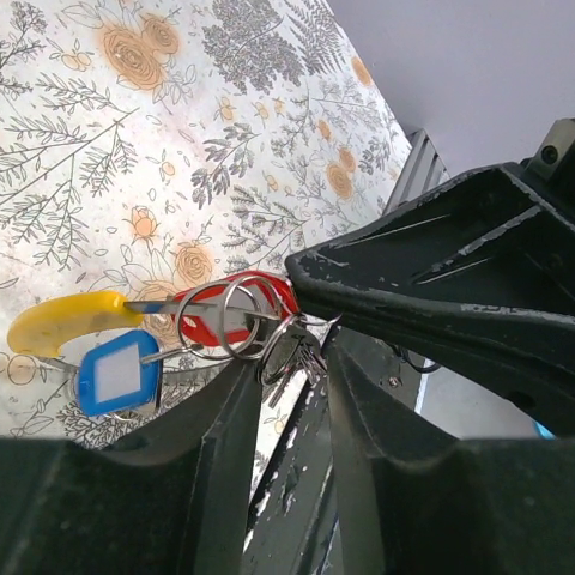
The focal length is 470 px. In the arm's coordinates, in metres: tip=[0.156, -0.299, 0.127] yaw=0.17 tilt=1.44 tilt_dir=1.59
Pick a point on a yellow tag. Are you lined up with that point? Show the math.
Yellow tag: at (59, 320)
Spot straight below the gripper: (291, 351)
Gap right in the picture ≈ -0.049 m
Gap up in the picture ≈ 0.014 m
Picture right, in the arm's axes = (cos(yaw), sin(yaw)) = (cos(0.17), sin(0.17)) = (0.986, 0.169)
Picture up, in the arm's axes = (-sin(yaw), cos(yaw)) = (-0.169, 0.986)
Move = gap right × picture right + gap up × picture up = -0.049 × (0.986, 0.169) + 0.014 × (-0.169, 0.986) = (-0.051, 0.006) m
Goal = tip + move = (0.156, -0.299) + (-0.051, 0.006) = (0.105, -0.293) m
Length of the move = √((-0.051)² + 0.006²) = 0.051 m
Lined up (within 0.02 m)? 0.051 ≥ 0.02, so no
